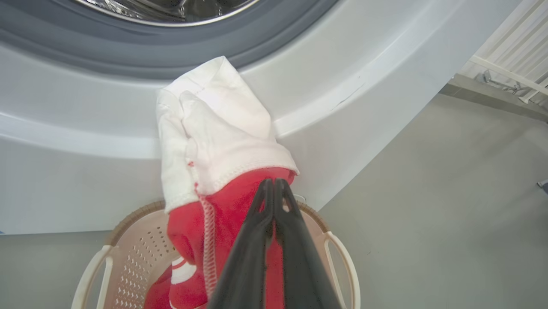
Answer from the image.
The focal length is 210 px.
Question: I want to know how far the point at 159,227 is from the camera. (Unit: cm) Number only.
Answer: 27.5

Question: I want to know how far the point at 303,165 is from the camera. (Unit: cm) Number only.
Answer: 24.7

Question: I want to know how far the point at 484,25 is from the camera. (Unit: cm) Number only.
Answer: 14.0

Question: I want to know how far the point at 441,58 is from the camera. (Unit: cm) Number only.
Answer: 16.0

